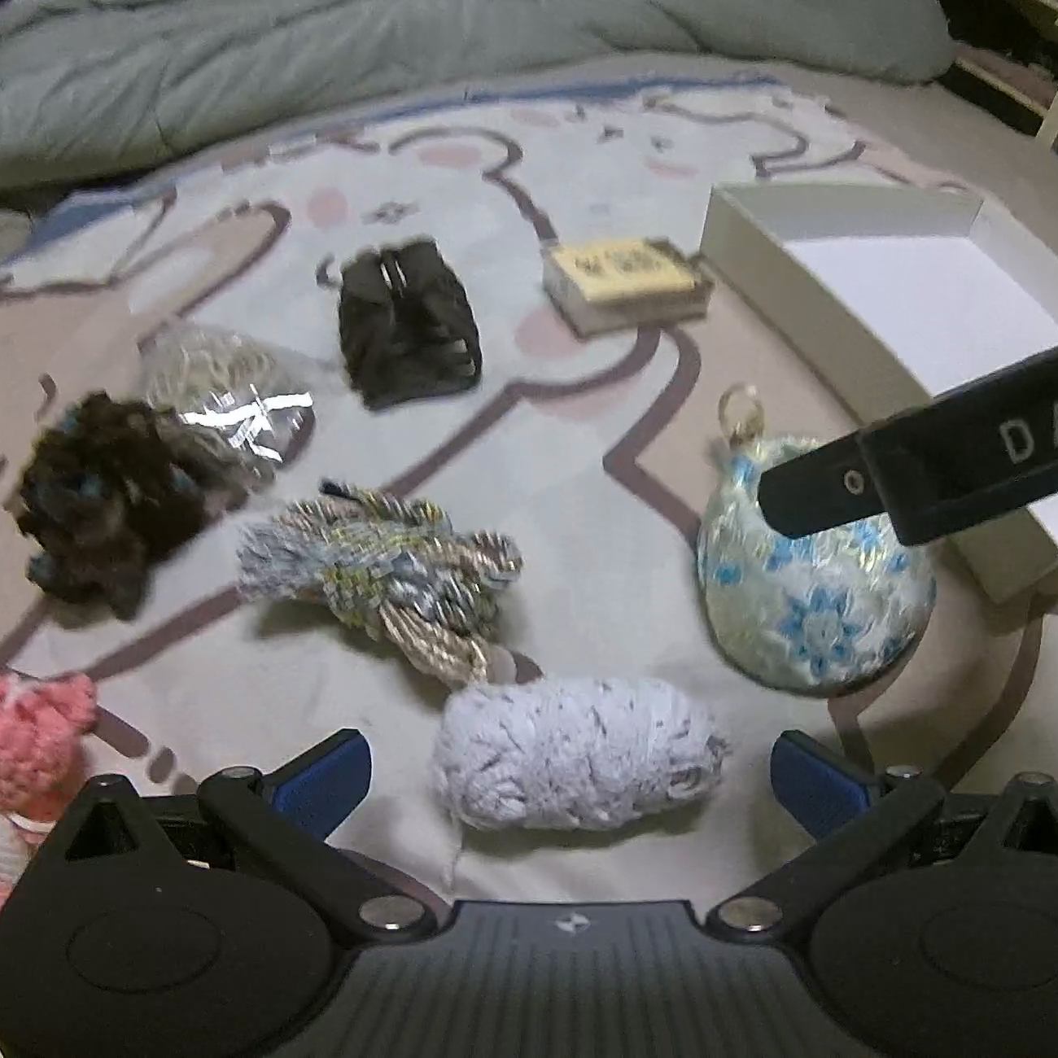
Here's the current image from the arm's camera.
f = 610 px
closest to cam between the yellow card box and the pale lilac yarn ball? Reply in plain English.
The closer one is the pale lilac yarn ball.

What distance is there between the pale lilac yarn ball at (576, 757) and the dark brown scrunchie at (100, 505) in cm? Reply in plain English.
roughly 19.5cm

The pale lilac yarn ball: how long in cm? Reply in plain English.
Approximately 8.1cm.

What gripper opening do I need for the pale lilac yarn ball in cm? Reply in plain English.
4.3cm wide.

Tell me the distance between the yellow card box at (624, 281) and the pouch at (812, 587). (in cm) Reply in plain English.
They're about 17.6cm apart.

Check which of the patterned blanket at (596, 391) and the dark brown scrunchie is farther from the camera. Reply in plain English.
The patterned blanket lies farther out.

